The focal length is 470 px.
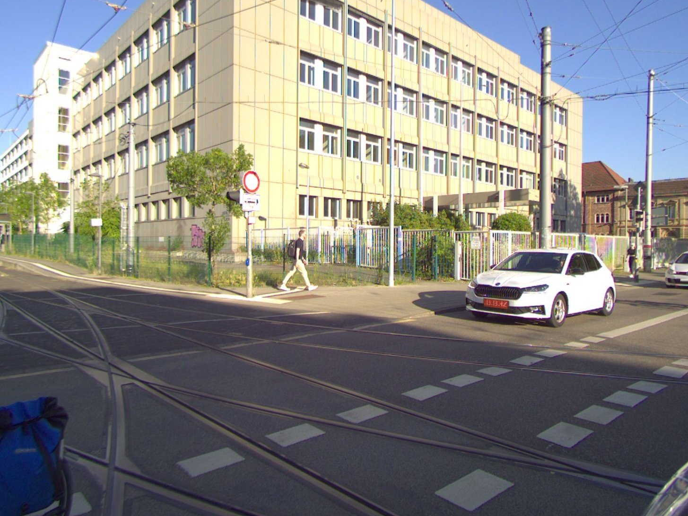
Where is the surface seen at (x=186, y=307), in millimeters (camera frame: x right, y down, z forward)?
(-3644, 1095, 10666)

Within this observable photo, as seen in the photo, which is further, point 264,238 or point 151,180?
point 151,180

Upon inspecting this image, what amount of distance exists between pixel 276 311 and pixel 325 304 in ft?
4.82

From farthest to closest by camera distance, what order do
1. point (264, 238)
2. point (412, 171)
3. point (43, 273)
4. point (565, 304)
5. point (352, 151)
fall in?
point (412, 171) → point (352, 151) → point (264, 238) → point (43, 273) → point (565, 304)

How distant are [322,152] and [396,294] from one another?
23.6 metres

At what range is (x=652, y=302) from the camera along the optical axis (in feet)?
42.5

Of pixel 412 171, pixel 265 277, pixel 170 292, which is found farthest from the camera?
pixel 412 171

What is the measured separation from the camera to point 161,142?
3723 centimetres

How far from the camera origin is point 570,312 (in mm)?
9278

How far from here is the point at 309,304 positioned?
11.1m

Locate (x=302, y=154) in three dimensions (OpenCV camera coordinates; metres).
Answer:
(-2.95, -7.06, 33.03)

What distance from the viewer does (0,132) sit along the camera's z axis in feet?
55.0

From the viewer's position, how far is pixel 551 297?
8700 millimetres

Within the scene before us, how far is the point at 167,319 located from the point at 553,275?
7.30 m

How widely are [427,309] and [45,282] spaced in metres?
13.9

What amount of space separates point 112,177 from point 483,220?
38678 millimetres

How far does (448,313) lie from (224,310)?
4.80 m

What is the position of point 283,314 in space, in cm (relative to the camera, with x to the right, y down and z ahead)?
(-125, 113, 973)

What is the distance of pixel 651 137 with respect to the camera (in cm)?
2774

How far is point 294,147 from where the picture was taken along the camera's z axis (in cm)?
3238

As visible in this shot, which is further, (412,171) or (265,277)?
(412,171)

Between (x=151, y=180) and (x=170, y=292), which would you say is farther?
(x=151, y=180)

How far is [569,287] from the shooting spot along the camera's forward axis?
9054 millimetres
